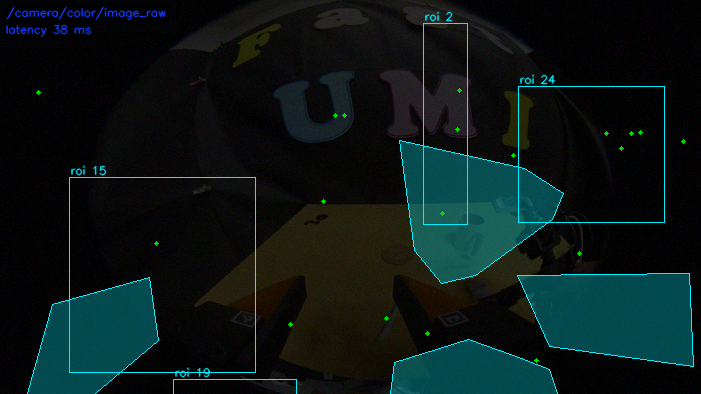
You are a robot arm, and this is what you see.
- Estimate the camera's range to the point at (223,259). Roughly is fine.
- Estimated at 62 cm.
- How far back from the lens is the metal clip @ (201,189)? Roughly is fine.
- About 59 cm.
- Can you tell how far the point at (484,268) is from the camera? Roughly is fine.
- The point at (484,268) sits about 31 cm away.
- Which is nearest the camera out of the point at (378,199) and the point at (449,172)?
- The point at (449,172), I think.
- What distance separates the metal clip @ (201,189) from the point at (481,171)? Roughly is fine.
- That's roughly 124 cm.
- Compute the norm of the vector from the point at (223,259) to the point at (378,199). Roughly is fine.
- Around 80 cm.
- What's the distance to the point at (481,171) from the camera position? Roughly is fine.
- Somewhere near 58 cm.
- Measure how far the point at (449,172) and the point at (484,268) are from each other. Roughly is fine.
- It's about 46 cm.
